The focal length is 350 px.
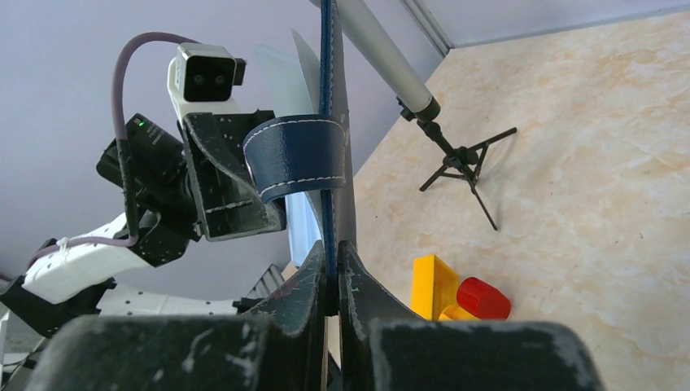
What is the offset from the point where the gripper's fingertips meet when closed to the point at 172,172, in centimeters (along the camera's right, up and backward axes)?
(-16.2, 4.5, -18.8)

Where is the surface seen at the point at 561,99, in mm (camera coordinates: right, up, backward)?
(339, 153, -546)

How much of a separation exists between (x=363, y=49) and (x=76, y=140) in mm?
592

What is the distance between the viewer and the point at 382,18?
85.1 cm

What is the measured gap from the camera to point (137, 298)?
1.655ft

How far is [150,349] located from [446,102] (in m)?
0.81

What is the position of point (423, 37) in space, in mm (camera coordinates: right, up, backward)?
(204, 419, -913)

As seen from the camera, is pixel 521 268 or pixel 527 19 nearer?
pixel 521 268

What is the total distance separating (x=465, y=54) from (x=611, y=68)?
0.37 m

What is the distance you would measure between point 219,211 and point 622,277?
39.8cm

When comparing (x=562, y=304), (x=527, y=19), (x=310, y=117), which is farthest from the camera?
(x=527, y=19)

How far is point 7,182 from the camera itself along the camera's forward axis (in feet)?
2.04

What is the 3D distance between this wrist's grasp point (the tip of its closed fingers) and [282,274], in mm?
724

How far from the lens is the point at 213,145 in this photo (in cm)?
26.6

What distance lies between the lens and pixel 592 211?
16.37 inches

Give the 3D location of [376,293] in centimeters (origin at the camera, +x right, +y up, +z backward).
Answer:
(0.8, -2.4, -8.9)

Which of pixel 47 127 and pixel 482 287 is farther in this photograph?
pixel 47 127

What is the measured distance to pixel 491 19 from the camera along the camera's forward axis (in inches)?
29.76

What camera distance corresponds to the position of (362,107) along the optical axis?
881 millimetres

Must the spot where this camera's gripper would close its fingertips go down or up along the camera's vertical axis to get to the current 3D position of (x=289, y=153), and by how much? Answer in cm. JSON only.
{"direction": "up", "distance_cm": 3.2}

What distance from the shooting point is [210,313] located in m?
0.52

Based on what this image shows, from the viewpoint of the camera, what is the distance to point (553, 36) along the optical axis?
644 millimetres

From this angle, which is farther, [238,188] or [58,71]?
[58,71]

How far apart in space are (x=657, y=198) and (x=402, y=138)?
0.50 m

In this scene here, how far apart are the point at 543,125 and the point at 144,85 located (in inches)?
28.13

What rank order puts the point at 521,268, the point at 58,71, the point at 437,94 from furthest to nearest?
the point at 437,94 > the point at 58,71 > the point at 521,268

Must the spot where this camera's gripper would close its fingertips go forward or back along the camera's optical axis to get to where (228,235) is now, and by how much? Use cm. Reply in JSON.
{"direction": "forward", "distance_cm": 12.6}
